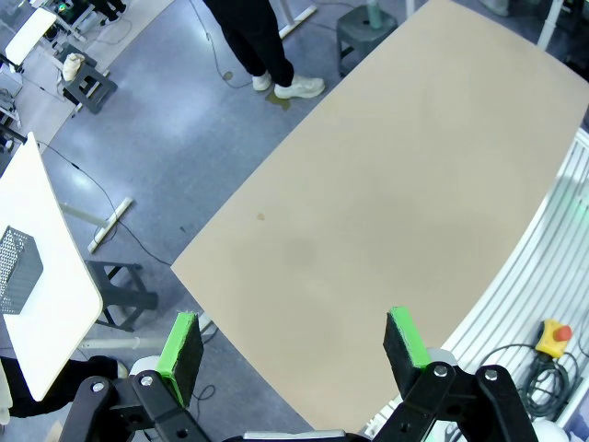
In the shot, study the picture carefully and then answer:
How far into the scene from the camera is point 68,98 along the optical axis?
100.77 inches

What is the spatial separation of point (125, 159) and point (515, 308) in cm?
247.0

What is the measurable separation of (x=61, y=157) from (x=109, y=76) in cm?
91.2

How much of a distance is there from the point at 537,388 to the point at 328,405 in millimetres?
546

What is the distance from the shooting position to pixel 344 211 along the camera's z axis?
743mm

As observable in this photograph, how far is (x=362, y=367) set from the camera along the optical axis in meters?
0.639

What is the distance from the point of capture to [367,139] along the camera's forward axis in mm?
775

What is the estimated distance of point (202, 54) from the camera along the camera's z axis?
2.323 meters

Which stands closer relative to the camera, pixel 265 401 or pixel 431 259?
pixel 431 259

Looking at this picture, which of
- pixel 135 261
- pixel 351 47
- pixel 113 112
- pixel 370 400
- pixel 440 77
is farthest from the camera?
pixel 113 112

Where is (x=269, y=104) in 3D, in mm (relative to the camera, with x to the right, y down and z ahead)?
(-151, -769, 1995)

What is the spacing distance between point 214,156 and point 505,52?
5.479 feet

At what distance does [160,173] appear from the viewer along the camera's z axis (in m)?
2.086

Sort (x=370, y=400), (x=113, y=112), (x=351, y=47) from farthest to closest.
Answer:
1. (x=113, y=112)
2. (x=351, y=47)
3. (x=370, y=400)

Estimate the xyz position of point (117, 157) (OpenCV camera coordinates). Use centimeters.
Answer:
(-133.8, -52.8, 226.5)

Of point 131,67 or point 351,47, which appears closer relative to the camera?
point 351,47

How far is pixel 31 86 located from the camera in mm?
3382

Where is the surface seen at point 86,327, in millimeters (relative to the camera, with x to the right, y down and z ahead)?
(-638, 309, 864)

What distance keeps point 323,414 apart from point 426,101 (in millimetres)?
777

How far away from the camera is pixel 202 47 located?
2353 millimetres

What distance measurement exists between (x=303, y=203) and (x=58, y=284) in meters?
0.889

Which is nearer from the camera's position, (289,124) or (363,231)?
(363,231)

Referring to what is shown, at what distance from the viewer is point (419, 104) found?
0.764 m
